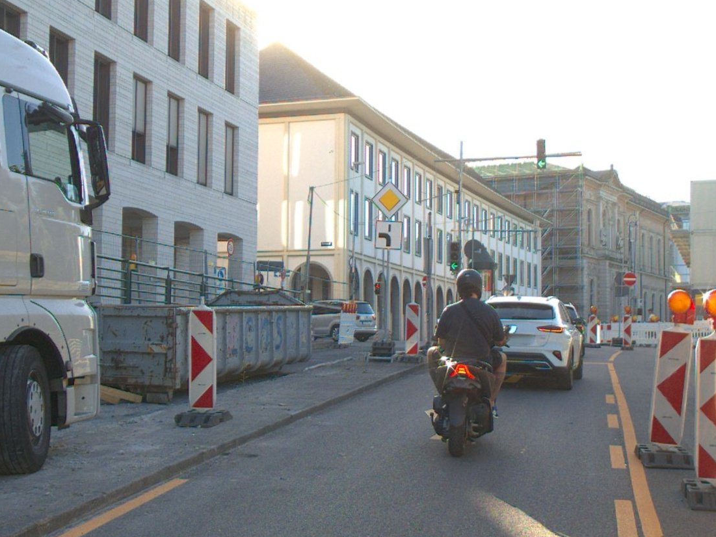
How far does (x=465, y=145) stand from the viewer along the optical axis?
105 feet

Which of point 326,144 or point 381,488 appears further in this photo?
point 326,144

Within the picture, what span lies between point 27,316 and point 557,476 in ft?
14.8

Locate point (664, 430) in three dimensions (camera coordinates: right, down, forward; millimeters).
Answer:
(2800, 1410, 9721)

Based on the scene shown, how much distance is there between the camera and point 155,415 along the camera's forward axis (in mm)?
11875

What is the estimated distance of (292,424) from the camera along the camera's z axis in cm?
1193

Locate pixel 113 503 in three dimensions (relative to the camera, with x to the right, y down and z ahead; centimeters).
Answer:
(-169, 155, 719)

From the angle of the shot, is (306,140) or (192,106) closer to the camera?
(192,106)

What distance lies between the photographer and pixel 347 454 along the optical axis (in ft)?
32.1

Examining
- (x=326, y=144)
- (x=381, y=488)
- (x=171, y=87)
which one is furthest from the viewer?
(x=326, y=144)

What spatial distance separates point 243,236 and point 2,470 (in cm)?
3267

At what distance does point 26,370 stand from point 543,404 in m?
8.61

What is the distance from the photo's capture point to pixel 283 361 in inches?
755

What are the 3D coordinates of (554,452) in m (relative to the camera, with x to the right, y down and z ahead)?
(1.87, 1.68, 10.10)

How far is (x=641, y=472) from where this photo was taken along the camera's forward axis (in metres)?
9.18

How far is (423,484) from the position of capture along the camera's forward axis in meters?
8.34

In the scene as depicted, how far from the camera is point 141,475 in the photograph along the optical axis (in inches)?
311

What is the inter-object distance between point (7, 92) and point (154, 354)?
6.86m

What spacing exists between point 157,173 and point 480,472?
25953 mm

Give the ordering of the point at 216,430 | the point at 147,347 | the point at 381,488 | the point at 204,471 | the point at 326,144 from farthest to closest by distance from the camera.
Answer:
the point at 326,144
the point at 147,347
the point at 216,430
the point at 204,471
the point at 381,488

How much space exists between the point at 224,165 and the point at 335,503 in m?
31.9

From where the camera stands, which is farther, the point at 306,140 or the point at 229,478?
the point at 306,140

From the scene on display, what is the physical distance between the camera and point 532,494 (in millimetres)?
8022
